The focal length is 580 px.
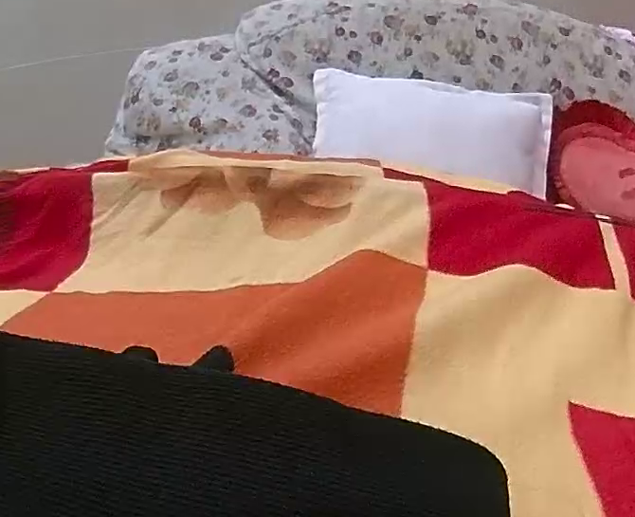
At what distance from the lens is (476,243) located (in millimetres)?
355

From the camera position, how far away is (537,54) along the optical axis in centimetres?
100.7

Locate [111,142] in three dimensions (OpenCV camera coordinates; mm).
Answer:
(-399, -250, 1123)

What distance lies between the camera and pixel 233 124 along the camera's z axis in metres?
1.041

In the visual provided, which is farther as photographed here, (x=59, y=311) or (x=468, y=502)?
(x=59, y=311)

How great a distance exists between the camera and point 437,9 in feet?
3.409

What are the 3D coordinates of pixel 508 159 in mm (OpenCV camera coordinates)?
(305, -170, 901)

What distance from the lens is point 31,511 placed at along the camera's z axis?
0.403ft

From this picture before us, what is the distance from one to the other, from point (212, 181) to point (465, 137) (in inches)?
23.44

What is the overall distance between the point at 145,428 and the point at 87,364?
0.124 feet

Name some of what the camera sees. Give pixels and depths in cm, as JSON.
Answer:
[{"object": "black pants", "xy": [109, 509], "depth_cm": 12.4}]

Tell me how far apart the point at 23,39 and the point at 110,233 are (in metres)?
1.324

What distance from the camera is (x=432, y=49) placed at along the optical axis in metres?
1.028

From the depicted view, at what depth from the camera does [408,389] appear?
240 mm

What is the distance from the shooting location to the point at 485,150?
900mm

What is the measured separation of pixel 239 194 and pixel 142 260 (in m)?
0.082

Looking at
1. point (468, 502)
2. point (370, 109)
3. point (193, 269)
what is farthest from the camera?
point (370, 109)

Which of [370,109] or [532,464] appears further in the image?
[370,109]
